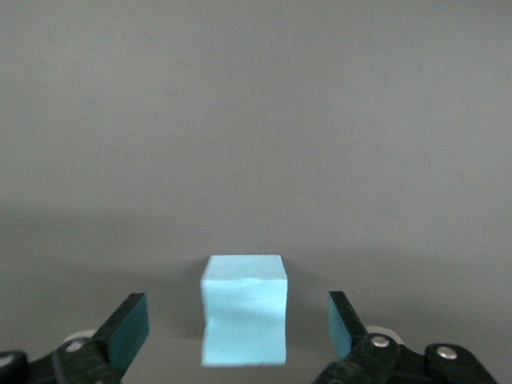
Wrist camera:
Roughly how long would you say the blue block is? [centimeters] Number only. 8.3
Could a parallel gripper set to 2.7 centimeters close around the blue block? no
